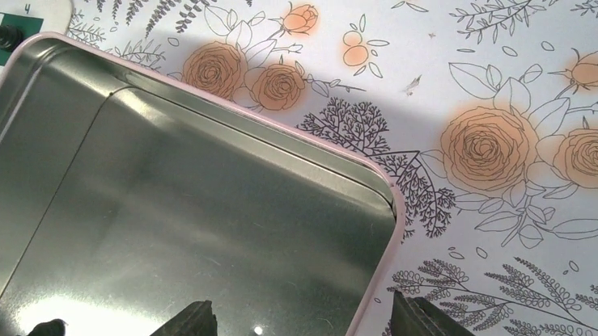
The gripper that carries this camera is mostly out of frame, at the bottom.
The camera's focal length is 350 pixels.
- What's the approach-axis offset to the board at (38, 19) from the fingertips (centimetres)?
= 18.3
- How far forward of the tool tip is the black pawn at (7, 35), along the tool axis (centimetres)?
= 17.6
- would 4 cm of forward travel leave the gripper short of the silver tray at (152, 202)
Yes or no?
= yes
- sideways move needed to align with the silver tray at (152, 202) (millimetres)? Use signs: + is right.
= -86
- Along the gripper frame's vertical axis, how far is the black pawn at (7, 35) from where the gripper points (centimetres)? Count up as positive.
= 7.0
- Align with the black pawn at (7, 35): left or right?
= left
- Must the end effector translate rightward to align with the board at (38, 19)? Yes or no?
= no
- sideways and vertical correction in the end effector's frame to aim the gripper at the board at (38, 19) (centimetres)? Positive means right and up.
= [-18.5, 8.0]
